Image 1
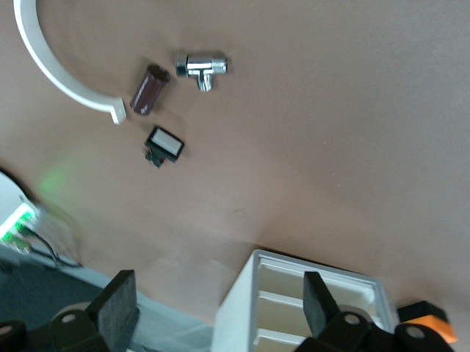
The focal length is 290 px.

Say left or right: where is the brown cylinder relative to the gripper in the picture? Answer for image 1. left
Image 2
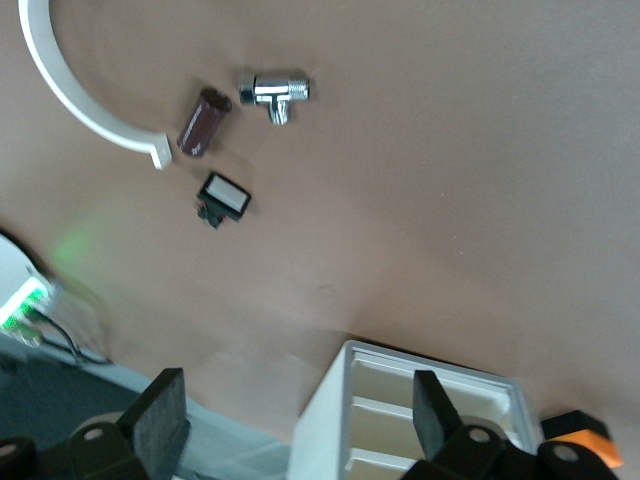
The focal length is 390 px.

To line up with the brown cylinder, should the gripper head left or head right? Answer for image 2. left
